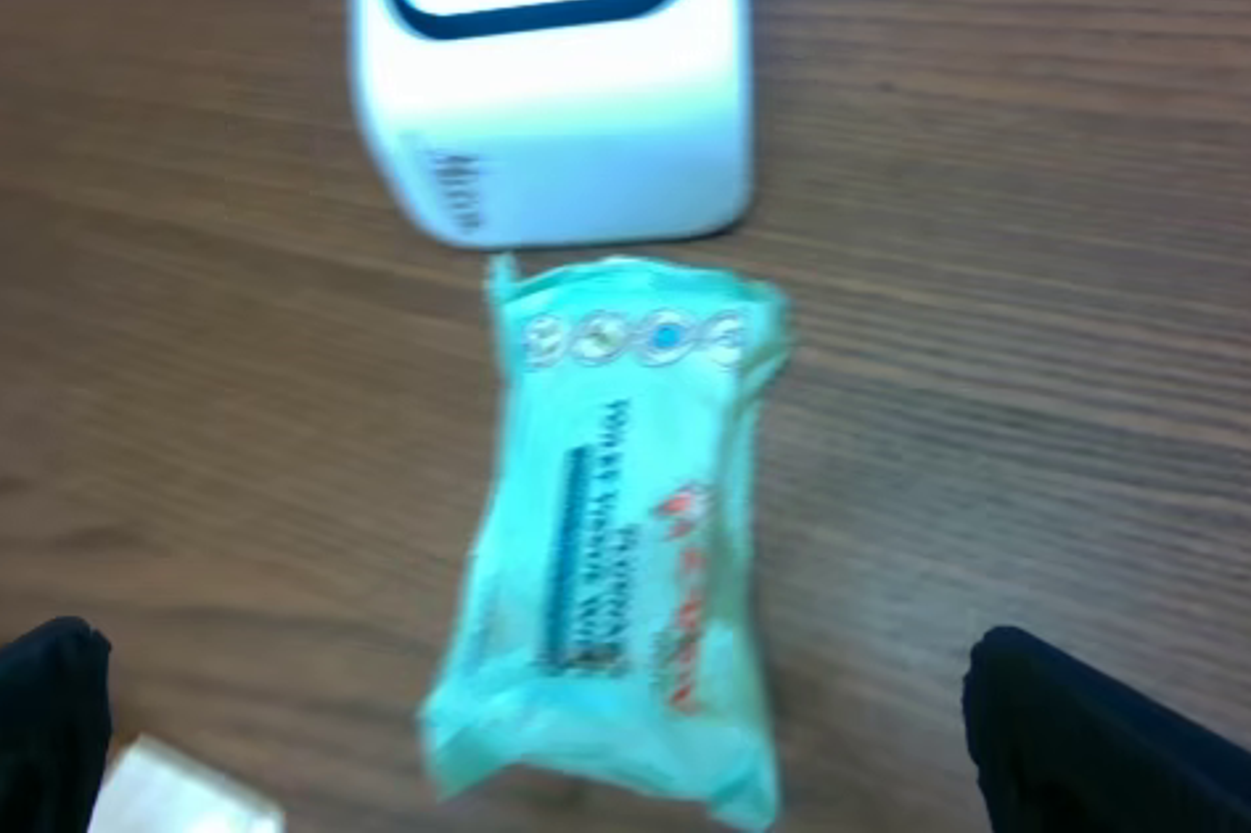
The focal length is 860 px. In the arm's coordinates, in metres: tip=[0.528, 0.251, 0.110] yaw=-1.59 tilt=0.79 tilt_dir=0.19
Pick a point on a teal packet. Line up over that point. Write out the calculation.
Teal packet: pixel (601, 675)
Spot straight below the gripper: (649, 663)
Gap right in the picture ≈ -0.010 m
Gap up in the picture ≈ -0.002 m
Picture right, in the arm's axes = (cos(yaw), sin(yaw)) = (cos(-1.59), sin(-1.59)) = (-0.019, -1.000)
Picture up, in the arm's axes = (-sin(yaw), cos(yaw)) = (1.000, -0.019)
Move = gap right × picture right + gap up × picture up = -0.010 × (-0.019, -1.000) + (-0.002) × (1.000, -0.019) = (-0.002, 0.010) m
Goal = tip + move = (0.528, 0.251) + (-0.002, 0.010) = (0.526, 0.261) m
Distance to move = √((-0.002)² + 0.010²) = 0.010 m
Lined up already (within 0.02 m)? 0.010 < 0.02, so yes
